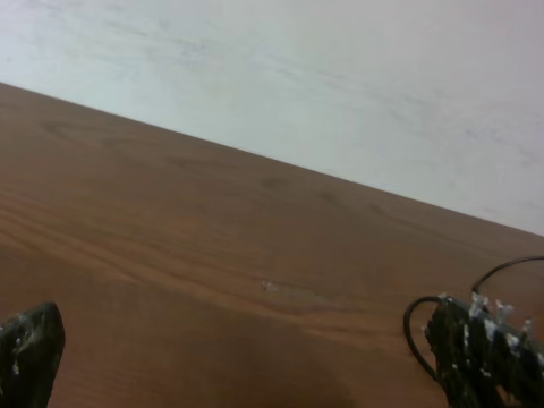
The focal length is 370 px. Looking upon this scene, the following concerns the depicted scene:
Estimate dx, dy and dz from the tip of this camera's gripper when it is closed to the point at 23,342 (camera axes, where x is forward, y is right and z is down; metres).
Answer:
(-0.021, -0.044, -0.005)

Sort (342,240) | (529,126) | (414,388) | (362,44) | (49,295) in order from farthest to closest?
1. (529,126)
2. (362,44)
3. (342,240)
4. (414,388)
5. (49,295)

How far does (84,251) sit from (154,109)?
12.99 inches

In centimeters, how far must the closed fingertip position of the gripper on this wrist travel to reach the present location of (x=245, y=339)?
22.0

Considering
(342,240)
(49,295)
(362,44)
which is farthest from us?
(362,44)

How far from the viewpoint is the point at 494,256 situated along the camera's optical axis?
1.820 feet

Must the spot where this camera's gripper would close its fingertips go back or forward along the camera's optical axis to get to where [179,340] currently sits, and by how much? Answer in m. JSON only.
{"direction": "forward", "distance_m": 0.185}

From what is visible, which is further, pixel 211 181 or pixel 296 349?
pixel 211 181

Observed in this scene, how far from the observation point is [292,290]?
36.7 centimetres

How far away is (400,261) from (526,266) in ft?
0.72

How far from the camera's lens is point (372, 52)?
1.748ft

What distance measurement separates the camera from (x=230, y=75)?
0.56 metres

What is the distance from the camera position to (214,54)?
0.54 meters

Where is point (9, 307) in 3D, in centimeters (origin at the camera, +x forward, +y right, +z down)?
(25.7, -19.6, 7.8)

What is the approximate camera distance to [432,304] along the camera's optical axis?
0.42 metres

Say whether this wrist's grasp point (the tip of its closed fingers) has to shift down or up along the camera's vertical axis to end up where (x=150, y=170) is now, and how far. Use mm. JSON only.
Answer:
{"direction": "up", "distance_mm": 79}

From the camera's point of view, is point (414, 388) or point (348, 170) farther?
point (348, 170)

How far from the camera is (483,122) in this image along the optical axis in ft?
1.89

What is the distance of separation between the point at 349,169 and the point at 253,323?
0.37 meters

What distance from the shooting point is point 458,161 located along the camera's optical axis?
605 millimetres

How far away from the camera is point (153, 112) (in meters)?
0.59

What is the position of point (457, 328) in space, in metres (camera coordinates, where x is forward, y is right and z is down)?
(0.087, 0.042, 0.028)

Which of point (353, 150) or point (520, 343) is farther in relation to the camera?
point (353, 150)

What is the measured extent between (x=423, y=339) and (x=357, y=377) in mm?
99

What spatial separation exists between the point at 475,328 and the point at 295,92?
520mm

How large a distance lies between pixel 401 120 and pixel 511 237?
0.27 metres

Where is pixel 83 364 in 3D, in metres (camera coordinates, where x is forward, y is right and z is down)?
(0.241, -0.129, 0.110)
